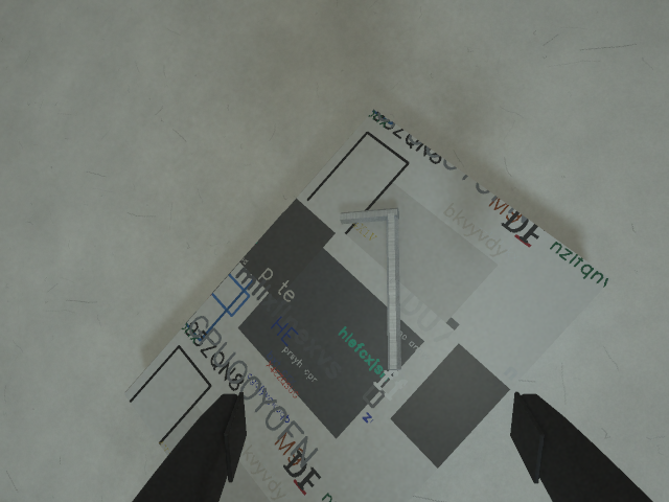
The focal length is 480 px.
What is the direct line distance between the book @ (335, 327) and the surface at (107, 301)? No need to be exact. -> 179 millimetres.
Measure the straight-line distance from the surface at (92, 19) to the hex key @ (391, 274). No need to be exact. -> 354 millimetres.
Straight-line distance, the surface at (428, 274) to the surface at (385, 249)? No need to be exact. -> 27 millimetres.
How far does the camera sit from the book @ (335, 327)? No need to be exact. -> 257 millimetres.
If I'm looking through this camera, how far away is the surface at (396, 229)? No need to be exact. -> 255 millimetres.
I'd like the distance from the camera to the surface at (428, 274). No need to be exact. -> 249 millimetres.
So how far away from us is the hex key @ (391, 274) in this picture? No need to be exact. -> 249 millimetres.
